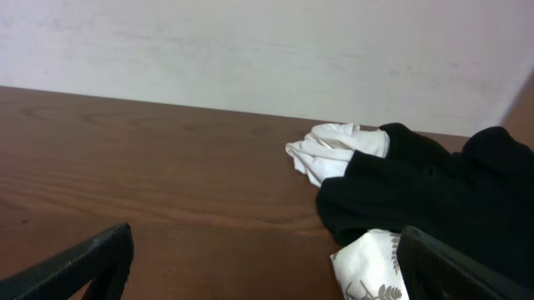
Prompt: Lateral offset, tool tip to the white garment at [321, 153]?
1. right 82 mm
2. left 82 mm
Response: 1

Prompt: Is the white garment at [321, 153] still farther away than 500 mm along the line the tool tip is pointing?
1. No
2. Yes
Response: 1

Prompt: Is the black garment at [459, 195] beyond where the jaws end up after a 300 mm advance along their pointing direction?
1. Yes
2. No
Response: 2

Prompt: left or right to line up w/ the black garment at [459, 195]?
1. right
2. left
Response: 1

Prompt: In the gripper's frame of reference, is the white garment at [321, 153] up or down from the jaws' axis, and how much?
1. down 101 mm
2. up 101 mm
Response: 1

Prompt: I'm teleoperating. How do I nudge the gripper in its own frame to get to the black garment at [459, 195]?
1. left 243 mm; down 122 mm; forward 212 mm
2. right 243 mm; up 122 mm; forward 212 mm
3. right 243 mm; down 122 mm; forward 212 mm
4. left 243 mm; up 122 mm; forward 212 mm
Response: 3

